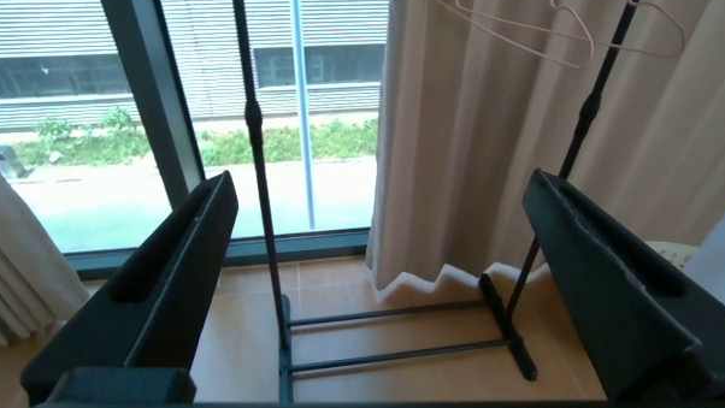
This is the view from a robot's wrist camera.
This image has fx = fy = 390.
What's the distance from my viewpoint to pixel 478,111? 1129mm
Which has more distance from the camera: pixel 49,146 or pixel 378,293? Pixel 378,293
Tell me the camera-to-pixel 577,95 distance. 1126mm
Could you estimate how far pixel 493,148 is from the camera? 1216mm
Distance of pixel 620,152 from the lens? 1275mm
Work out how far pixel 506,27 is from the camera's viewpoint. 980mm
